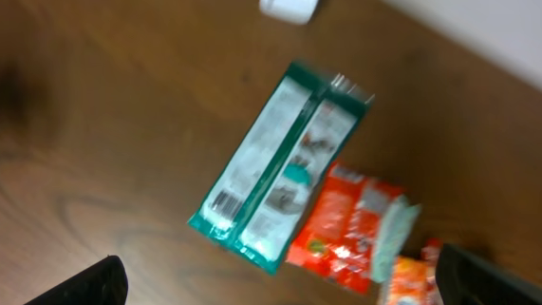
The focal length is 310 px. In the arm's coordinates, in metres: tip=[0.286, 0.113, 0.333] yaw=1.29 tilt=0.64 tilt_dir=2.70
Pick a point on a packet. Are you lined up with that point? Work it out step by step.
Packet: at (248, 216)
Going straight down, the gripper lands at: (245, 238)
Gap right in the picture ≈ 0.003 m
Gap up in the picture ≈ 0.031 m
Picture right, in the arm's axes = (cos(yaw), sin(yaw)) = (cos(1.29), sin(1.29)) = (0.277, 0.961)
Picture up, in the arm's axes = (-sin(yaw), cos(yaw)) = (-0.961, 0.277)
Move = gap right · picture right + gap up · picture up = 0.003 · (0.277, 0.961) + 0.031 · (-0.961, 0.277) = (-0.029, 0.011) m
Goal = tip + move = (0.286, 0.113) + (-0.029, 0.011) = (0.257, 0.124) m
Distance to move = √((-0.029)² + 0.011²) = 0.031 m
Lined up (within 0.02 m)? 0.031 ≥ 0.02, so no
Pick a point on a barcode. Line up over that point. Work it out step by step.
Barcode: at (226, 204)
Going straight down, the gripper lands at: (245, 238)
Gap right in the picture ≈ -0.028 m
Gap up in the picture ≈ 0.046 m
Picture right, in the arm's axes = (cos(yaw), sin(yaw)) = (cos(1.29), sin(1.29)) = (0.277, 0.961)
Picture up, in the arm's axes = (-sin(yaw), cos(yaw)) = (-0.961, 0.277)
Move = gap right · picture right + gap up · picture up = -0.028 · (0.277, 0.961) + 0.046 · (-0.961, 0.277) = (-0.052, -0.014) m
Goal = tip + move = (0.286, 0.113) + (-0.052, -0.014) = (0.234, 0.099) m
Distance to move = √((-0.052)² + (-0.014)²) = 0.054 m
Lined up before moving (within 0.02 m)? 0.054 ≥ 0.02, so no
